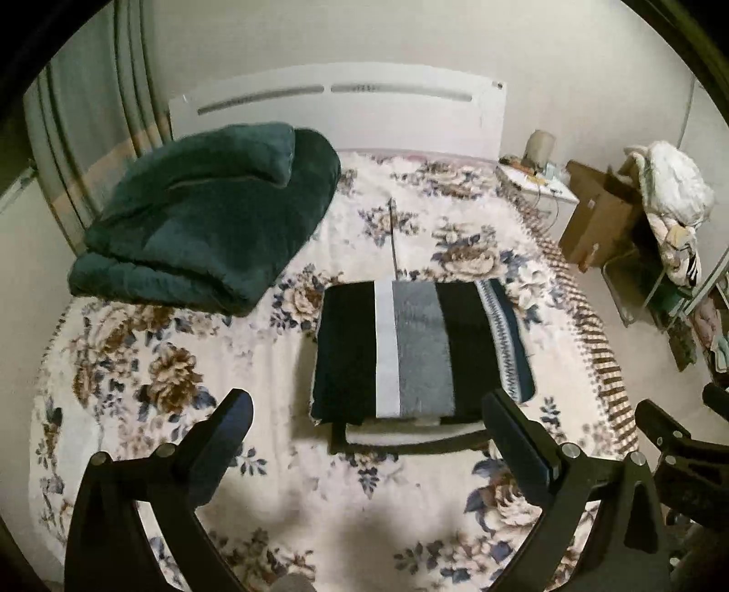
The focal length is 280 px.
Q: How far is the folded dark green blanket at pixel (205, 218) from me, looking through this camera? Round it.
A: ~54 centimetres.
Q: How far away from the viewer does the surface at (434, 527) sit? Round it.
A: ~32 centimetres.
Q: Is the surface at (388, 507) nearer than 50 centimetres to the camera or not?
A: Yes.
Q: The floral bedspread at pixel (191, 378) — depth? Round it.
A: ~46 centimetres.
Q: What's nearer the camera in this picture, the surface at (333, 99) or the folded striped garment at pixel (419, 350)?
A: The folded striped garment at pixel (419, 350).
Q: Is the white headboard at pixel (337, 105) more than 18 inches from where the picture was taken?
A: Yes.
